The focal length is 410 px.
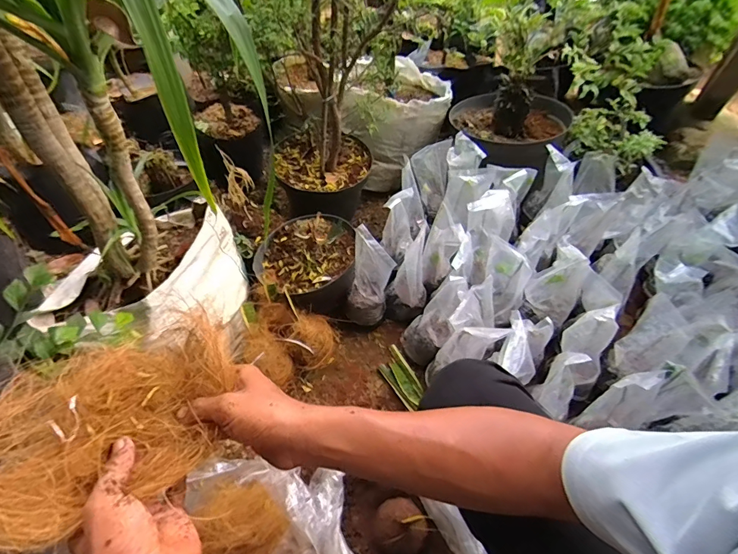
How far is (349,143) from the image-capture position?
1169 millimetres

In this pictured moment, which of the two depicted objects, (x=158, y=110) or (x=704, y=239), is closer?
(x=704, y=239)

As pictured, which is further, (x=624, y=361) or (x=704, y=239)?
(x=704, y=239)

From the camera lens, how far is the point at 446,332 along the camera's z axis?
848 mm

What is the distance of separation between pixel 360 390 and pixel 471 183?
50.1 centimetres

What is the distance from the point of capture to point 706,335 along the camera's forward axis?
0.775 metres

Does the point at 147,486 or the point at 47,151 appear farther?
the point at 47,151

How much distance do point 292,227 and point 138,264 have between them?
351mm

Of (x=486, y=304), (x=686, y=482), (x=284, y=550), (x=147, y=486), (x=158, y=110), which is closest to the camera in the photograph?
(x=686, y=482)

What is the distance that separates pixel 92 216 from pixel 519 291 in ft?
2.627

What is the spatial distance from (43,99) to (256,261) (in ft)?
1.536

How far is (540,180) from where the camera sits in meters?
1.125

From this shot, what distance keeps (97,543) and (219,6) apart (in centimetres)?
44.1

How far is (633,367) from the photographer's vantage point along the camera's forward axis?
798 millimetres

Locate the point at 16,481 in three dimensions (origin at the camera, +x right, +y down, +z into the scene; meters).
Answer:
(-0.245, 0.142, 0.287)

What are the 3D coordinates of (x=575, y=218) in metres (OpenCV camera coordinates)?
(0.479, -0.136, 0.954)

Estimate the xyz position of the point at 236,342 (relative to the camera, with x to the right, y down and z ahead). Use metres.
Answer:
(-0.270, 0.134, 0.839)

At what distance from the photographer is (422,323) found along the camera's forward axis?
85.5cm

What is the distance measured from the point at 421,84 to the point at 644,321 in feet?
3.218

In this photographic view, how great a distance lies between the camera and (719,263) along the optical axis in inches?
36.23

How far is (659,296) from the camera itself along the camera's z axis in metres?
0.826

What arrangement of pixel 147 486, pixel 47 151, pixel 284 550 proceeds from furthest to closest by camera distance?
pixel 47 151, pixel 284 550, pixel 147 486

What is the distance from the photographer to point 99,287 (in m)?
0.776
